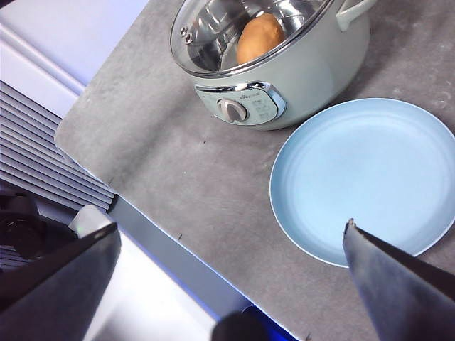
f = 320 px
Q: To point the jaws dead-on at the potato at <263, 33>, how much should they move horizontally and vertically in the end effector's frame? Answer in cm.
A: right: 3.9, up: 8.6
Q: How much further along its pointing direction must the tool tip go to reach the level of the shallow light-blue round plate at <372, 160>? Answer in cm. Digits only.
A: 23.4
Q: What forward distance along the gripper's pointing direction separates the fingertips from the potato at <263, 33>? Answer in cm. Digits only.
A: 32.4
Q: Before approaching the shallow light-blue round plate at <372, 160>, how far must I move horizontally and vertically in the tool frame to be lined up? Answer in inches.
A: right: 6.3, down: 2.0
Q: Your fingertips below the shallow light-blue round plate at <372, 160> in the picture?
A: yes
